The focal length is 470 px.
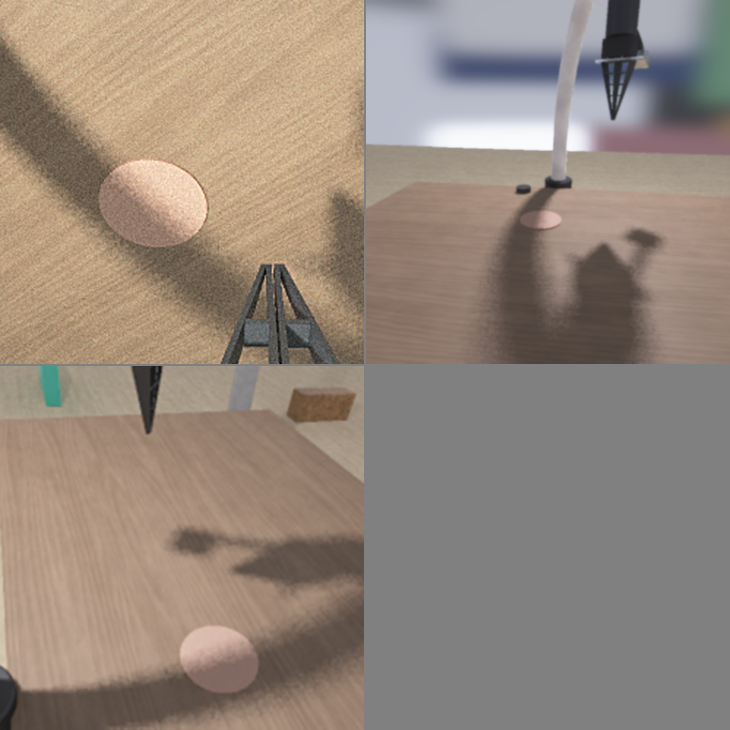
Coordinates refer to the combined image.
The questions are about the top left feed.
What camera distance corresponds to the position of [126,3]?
0.350 m

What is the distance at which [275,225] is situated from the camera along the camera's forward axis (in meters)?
0.444

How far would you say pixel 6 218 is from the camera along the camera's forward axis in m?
0.474

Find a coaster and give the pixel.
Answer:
[152, 202]

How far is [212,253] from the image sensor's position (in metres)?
0.472

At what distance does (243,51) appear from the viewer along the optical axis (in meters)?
0.358

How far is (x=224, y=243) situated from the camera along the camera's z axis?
0.463 m

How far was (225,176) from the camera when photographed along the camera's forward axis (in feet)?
1.379
